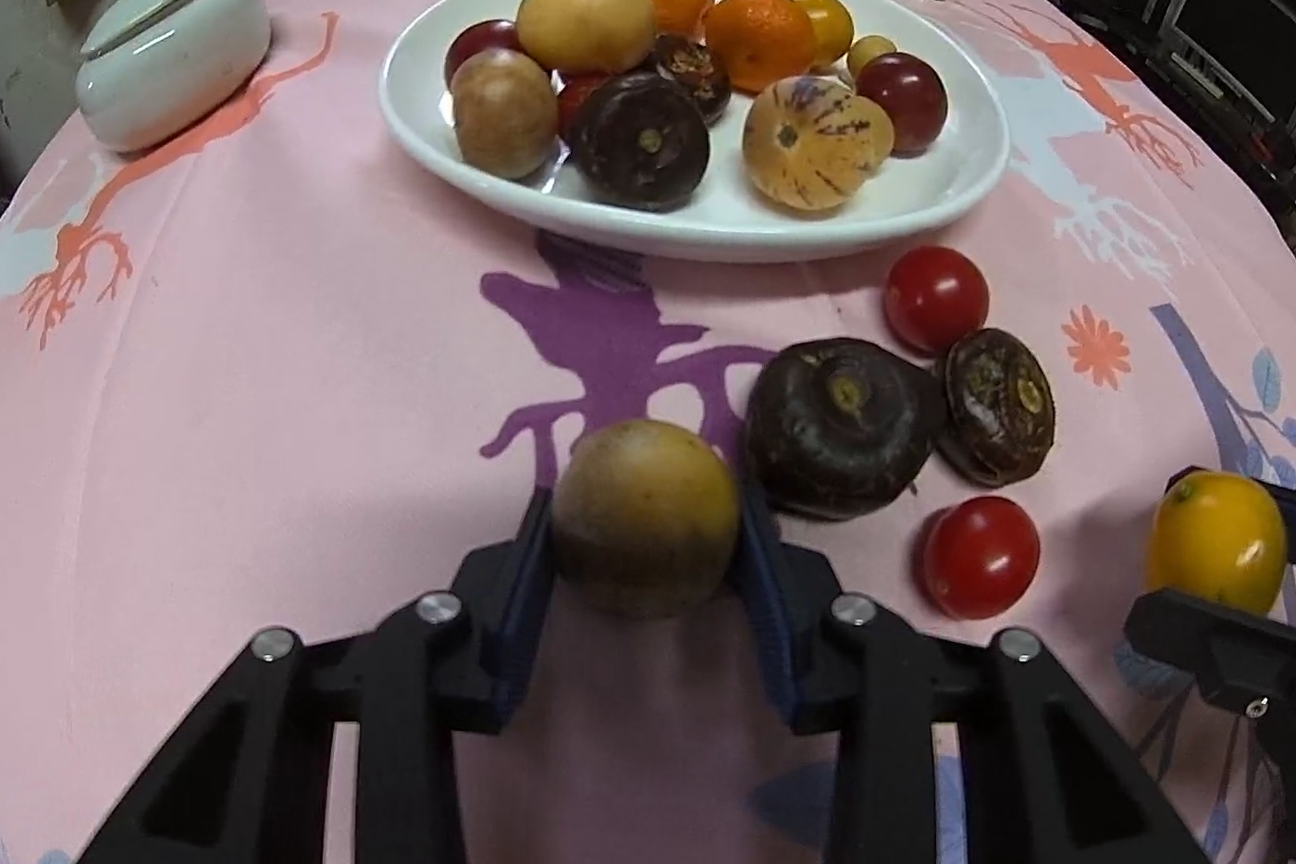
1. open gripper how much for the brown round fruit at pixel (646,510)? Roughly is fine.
4 centimetres
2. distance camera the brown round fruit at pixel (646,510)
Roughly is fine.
10 centimetres
